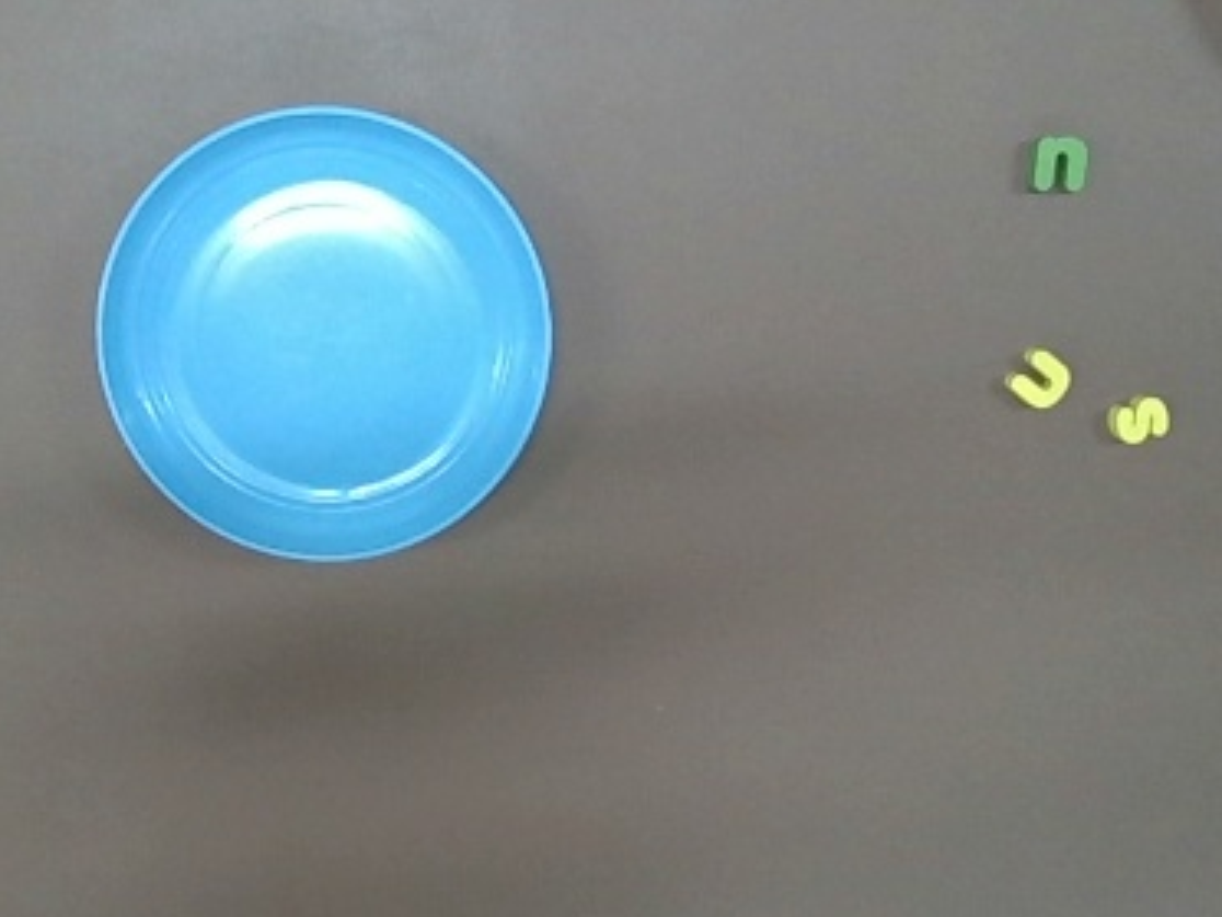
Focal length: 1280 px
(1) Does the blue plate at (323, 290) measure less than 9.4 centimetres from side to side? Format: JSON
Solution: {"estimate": false}
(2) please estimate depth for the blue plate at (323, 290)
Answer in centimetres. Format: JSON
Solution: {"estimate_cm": 56.7}
